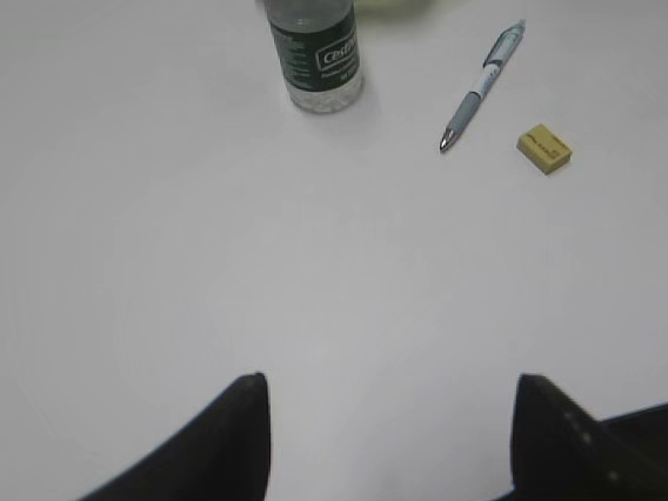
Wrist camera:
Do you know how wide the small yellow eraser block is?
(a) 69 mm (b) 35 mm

(b) 35 mm

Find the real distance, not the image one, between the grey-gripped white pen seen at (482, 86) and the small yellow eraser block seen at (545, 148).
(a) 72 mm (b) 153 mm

(a) 72 mm

